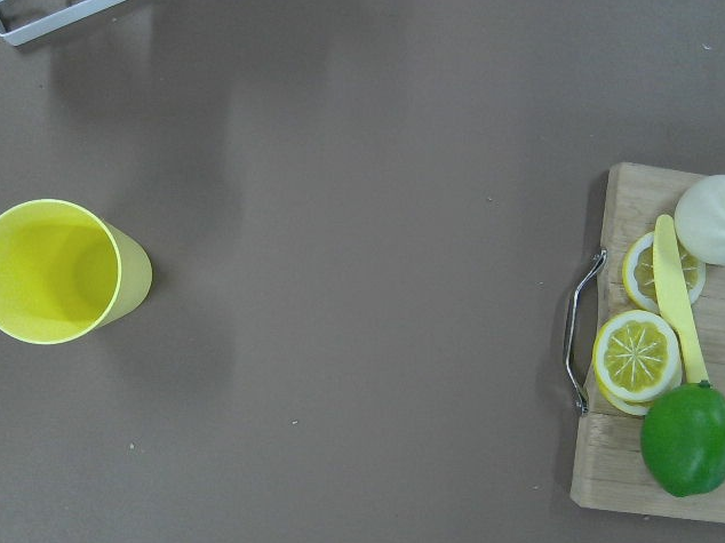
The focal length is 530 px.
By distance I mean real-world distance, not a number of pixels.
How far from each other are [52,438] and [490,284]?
31.2 cm

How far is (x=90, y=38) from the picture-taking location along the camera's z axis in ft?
1.182

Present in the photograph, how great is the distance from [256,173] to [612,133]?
25.4cm

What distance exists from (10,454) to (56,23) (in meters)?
0.287

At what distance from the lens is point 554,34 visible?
38.2 centimetres

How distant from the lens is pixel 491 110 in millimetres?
377

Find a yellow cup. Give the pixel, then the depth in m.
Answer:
[58, 269], 0.332 m

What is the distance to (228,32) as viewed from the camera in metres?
0.367

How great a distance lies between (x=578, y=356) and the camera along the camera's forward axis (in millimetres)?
375

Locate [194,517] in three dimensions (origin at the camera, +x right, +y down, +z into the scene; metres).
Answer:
(-0.112, 0.164, 0.353)

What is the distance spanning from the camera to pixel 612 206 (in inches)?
14.51

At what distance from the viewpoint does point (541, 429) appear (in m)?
0.371

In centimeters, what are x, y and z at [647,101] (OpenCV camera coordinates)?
(20.6, -12.3, 38.5)

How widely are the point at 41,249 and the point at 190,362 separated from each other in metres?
0.113

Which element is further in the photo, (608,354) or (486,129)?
(486,129)

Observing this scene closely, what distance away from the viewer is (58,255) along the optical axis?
32.8 cm

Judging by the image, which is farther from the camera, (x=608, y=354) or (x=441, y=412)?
(x=441, y=412)
